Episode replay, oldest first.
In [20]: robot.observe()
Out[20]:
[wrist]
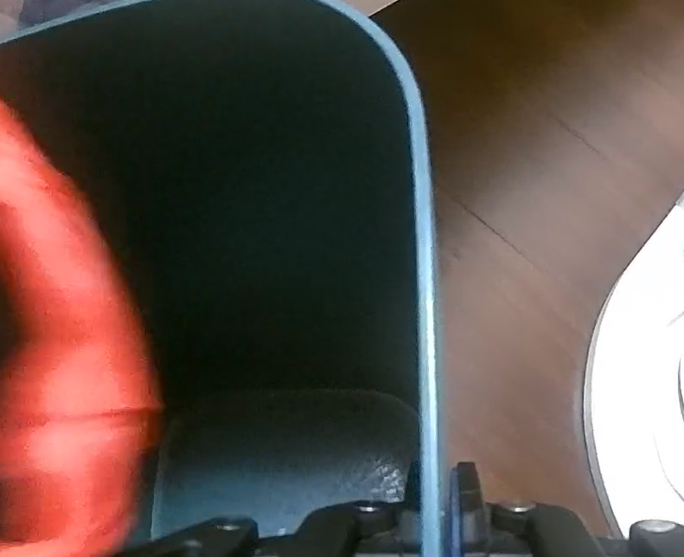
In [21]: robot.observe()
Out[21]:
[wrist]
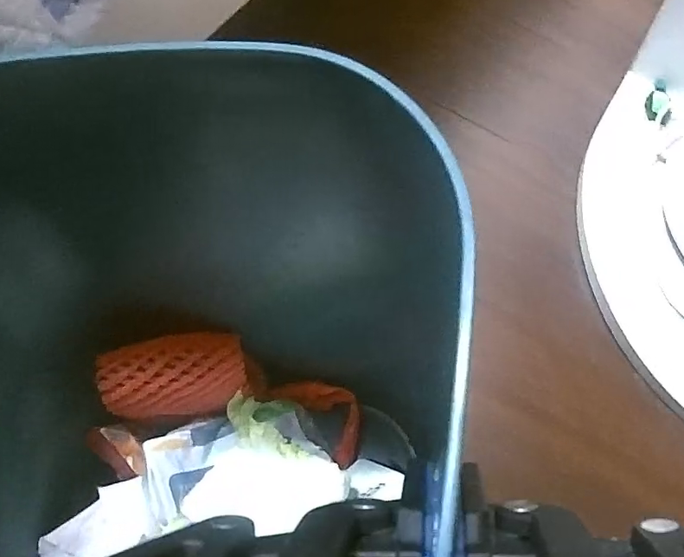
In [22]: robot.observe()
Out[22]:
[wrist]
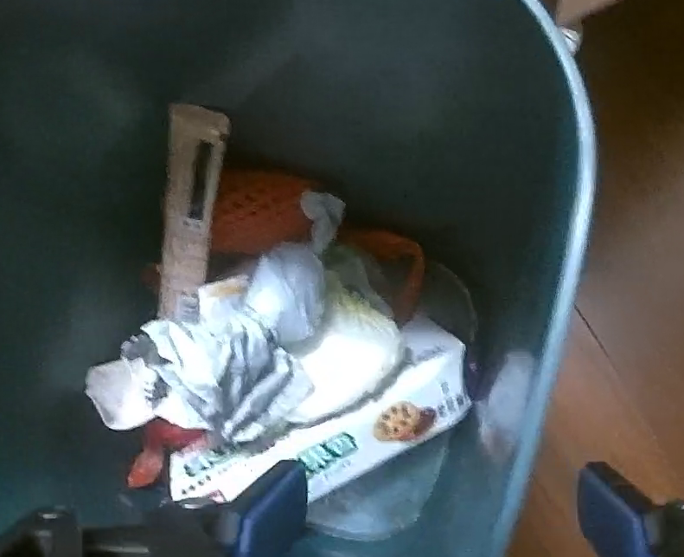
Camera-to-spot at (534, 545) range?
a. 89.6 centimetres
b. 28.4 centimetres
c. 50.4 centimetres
b.

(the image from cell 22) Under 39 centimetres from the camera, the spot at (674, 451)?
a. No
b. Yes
b.

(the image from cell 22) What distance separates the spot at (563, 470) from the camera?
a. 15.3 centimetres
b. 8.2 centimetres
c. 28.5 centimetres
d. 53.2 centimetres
c.

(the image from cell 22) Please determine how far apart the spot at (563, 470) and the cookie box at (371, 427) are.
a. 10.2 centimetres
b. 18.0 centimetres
a.

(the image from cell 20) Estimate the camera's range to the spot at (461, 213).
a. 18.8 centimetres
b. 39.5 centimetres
b.

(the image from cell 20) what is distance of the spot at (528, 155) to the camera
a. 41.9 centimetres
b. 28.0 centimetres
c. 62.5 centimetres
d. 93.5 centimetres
a.

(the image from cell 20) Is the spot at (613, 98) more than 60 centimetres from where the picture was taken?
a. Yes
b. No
b.

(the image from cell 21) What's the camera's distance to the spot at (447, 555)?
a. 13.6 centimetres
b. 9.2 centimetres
b.

